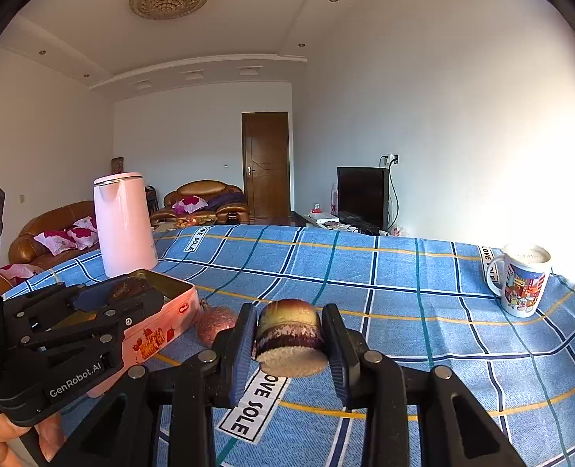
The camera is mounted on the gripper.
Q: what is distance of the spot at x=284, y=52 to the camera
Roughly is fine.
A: About 2.9 metres
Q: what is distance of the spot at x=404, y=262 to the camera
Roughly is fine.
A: About 0.4 metres
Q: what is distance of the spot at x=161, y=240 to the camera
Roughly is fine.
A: About 0.6 metres
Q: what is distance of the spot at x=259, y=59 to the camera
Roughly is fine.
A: About 3.1 metres
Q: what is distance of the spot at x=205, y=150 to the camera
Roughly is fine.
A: About 4.1 metres
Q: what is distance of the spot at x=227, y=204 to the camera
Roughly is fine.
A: About 3.5 metres
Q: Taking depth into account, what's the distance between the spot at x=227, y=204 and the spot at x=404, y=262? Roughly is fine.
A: About 3.3 metres
